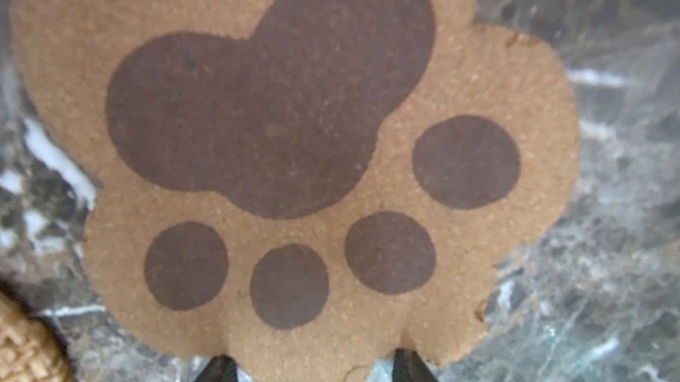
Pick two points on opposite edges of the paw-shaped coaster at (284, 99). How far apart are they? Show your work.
Physical span ~ 10.1 cm
Edges: (102, 190), (543, 42)
Apparent span = sqrt((543 - 102)**2 + (190 - 42)**2) = 465 px
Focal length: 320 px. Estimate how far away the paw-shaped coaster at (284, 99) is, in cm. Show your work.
Distance = focal length * physical span / apparent span = 320 * 10.1 / 465 = 7.0 cm
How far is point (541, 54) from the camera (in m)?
0.068
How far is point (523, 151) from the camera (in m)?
0.072
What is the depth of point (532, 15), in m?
0.068
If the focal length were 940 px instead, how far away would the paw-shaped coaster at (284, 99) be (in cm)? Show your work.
Distance = focal length * physical span / apparent span = 940 * 10.1 / 465 = 20.4 cm
